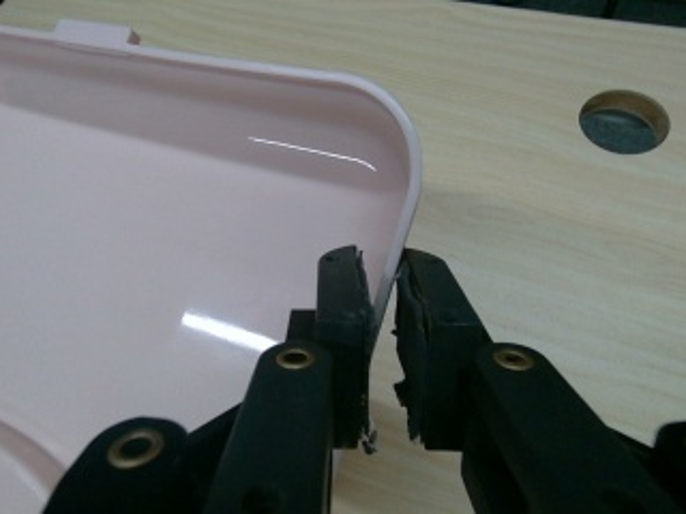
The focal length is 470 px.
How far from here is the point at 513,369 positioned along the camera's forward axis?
69mm

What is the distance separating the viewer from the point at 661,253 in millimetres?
247

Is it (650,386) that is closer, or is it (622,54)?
(650,386)

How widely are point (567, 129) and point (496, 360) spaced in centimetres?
26.1

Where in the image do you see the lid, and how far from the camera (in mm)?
(97,215), 192 mm

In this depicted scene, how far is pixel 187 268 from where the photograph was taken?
0.588ft

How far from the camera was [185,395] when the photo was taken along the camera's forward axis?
166 mm

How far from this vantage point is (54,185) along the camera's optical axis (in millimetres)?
199

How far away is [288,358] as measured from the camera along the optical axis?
0.243 feet

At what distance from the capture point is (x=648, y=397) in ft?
0.723

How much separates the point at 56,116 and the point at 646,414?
303 mm

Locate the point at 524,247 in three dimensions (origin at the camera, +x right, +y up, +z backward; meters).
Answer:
(0.101, 0.005, -0.260)

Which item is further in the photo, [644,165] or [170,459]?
[644,165]

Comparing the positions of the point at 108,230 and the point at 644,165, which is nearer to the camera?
the point at 108,230

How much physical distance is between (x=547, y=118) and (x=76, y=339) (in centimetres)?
28.4

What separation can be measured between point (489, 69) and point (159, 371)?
0.912 feet

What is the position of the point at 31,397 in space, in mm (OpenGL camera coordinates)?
(-119, -53, -174)

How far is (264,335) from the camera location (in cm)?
16.7
